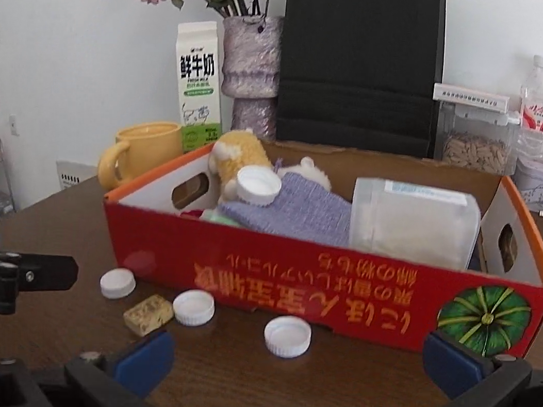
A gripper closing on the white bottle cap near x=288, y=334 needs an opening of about 3.0 centimeters.
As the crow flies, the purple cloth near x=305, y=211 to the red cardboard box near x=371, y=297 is 14.8 centimeters.
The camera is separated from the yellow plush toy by 37.9 centimeters.
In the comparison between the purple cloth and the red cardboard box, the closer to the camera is the red cardboard box.
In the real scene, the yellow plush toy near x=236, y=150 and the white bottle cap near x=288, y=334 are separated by 21.1 centimeters, point to point.
